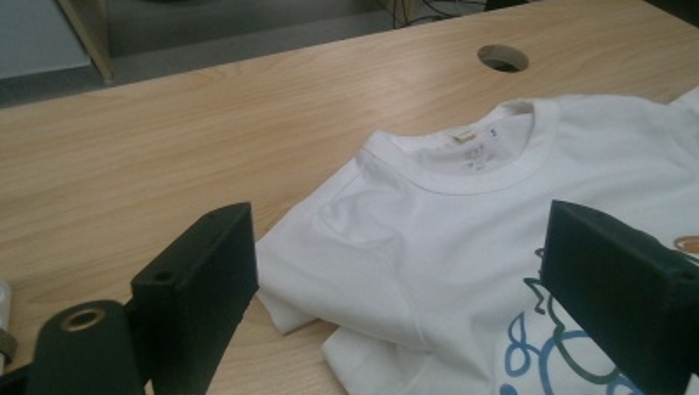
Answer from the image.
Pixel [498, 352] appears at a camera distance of 182 mm.
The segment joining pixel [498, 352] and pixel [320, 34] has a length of 1456 mm.
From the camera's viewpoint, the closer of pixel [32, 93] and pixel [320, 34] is pixel [32, 93].
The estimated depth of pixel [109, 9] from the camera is 1515 mm.
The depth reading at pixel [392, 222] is 237 mm.
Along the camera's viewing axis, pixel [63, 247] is 223 mm out.
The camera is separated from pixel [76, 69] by 1187 mm.
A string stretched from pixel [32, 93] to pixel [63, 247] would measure 1245 mm.
